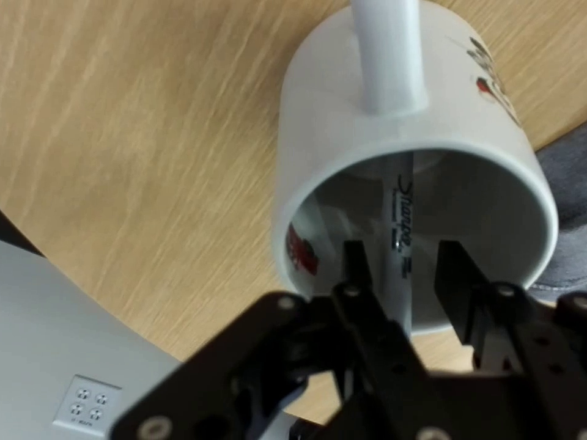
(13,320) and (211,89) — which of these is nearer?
(211,89)

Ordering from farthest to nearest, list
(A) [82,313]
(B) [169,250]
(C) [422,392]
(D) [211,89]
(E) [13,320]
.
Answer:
(A) [82,313]
(E) [13,320]
(B) [169,250]
(D) [211,89]
(C) [422,392]

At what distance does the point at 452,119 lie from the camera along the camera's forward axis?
11.5 centimetres

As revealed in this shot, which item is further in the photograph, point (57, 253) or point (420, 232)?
point (57, 253)

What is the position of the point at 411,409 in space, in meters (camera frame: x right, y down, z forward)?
(0.020, 0.032, 0.074)

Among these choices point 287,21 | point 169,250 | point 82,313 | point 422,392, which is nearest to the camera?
point 422,392

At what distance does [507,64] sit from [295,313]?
0.523 feet

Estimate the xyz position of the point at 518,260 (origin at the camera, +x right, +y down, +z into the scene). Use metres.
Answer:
(0.077, 0.014, 0.149)

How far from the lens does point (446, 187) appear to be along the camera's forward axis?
20.3 centimetres

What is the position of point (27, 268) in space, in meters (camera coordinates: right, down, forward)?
(-0.753, 0.138, 1.321)

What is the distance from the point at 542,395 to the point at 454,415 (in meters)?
0.02

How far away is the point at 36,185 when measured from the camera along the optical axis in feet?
0.89

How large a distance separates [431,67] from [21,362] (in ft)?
4.32

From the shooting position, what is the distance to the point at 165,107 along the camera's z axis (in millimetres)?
230

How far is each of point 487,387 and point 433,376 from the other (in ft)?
0.04

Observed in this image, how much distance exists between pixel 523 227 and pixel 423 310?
0.155 feet

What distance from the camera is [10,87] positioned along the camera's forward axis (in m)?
0.23

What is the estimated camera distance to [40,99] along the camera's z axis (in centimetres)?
23.3

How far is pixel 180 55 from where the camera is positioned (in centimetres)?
21.1

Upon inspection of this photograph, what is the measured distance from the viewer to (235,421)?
84 millimetres

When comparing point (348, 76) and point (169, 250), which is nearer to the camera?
point (348, 76)

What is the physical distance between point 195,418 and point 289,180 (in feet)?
0.24

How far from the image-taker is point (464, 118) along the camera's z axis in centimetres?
11.6
